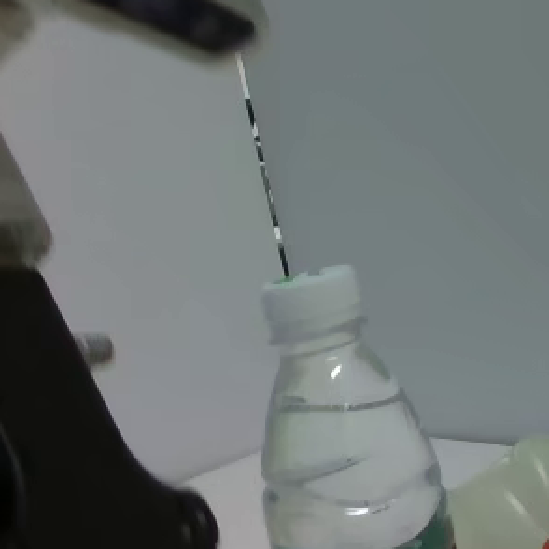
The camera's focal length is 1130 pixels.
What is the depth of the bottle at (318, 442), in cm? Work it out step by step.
True size: about 5.2 cm
Opposite edges: (262, 454), (419, 422)
Size in the image = sqrt((419 - 262)^2 + (454 - 422)^2) = 160 px
Depth = focal length * true size / size in the image = 1130 * 5.2 / 160 = 36.7 cm
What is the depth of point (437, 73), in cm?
76.5
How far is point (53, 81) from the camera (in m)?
0.86
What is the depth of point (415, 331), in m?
0.84
